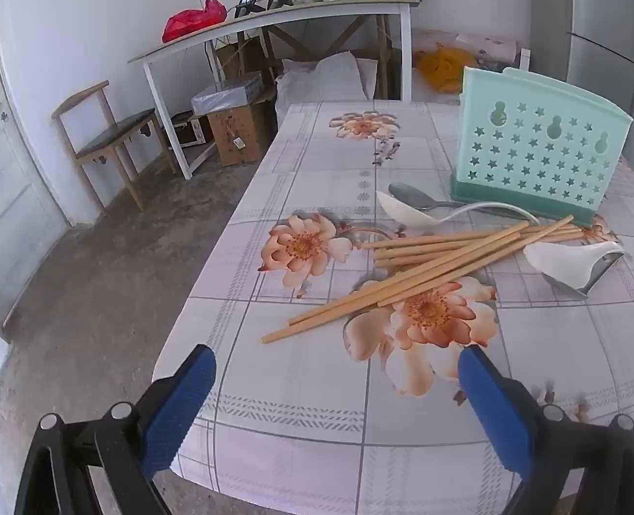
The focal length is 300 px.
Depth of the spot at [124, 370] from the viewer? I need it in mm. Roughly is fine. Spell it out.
seven hundred four millimetres
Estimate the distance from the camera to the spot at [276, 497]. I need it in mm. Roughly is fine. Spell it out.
one hundred thirty-seven millimetres
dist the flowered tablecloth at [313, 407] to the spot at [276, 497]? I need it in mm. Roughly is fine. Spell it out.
sixty-five millimetres
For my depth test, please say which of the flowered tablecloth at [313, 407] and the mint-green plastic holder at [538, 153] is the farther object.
the mint-green plastic holder
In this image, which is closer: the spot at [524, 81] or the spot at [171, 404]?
the spot at [171, 404]
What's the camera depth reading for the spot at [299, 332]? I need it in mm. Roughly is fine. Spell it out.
two hundred three millimetres
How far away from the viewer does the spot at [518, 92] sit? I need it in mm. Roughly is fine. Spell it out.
one hundred eighty-three millimetres
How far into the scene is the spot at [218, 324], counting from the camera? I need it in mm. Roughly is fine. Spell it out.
two hundred eighteen millimetres
